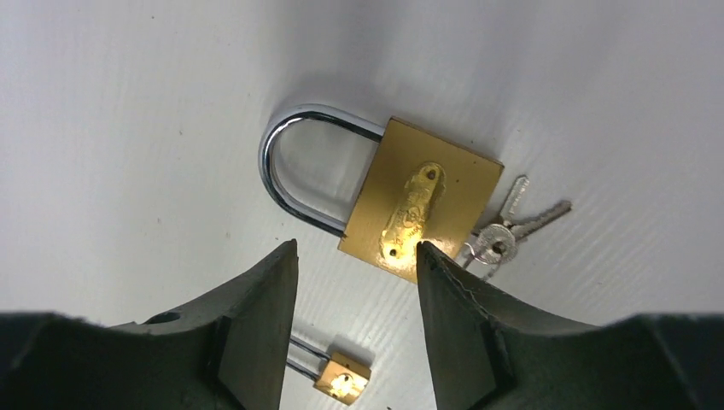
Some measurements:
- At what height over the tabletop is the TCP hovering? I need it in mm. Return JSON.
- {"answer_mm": 33}
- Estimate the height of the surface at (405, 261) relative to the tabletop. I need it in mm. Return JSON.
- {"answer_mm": 18}
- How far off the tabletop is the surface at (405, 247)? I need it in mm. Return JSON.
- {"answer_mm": 18}
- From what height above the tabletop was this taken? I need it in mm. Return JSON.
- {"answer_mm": 159}
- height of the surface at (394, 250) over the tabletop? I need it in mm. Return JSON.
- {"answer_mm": 18}
